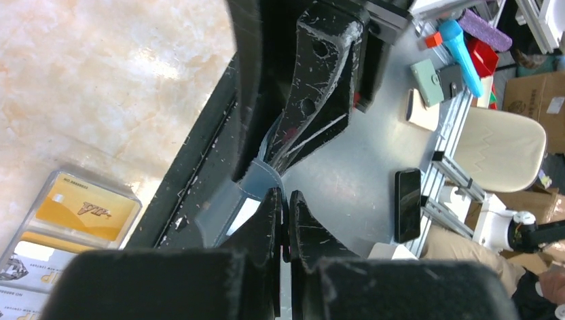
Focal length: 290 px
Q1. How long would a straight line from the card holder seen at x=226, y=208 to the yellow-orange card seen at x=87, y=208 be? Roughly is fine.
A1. 263 mm

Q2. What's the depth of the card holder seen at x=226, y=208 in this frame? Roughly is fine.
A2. 171 mm

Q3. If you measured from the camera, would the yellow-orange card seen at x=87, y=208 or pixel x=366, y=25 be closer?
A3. pixel x=366, y=25

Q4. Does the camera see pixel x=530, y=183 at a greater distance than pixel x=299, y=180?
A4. yep

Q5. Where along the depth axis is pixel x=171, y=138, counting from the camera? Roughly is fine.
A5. 416 mm

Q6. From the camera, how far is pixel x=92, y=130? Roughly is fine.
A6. 366 mm

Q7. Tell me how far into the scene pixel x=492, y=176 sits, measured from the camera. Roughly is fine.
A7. 1192 mm

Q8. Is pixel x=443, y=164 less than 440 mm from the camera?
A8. nope

